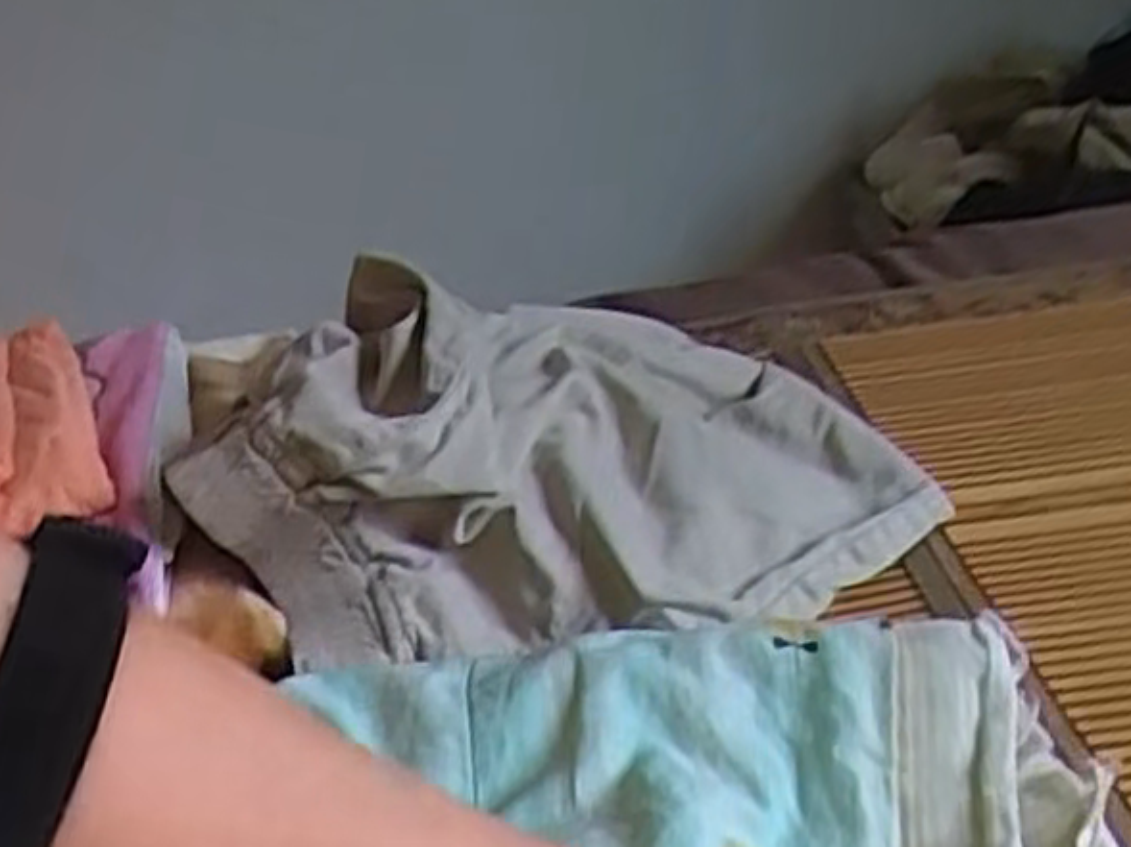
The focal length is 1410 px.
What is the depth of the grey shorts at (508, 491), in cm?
64.8
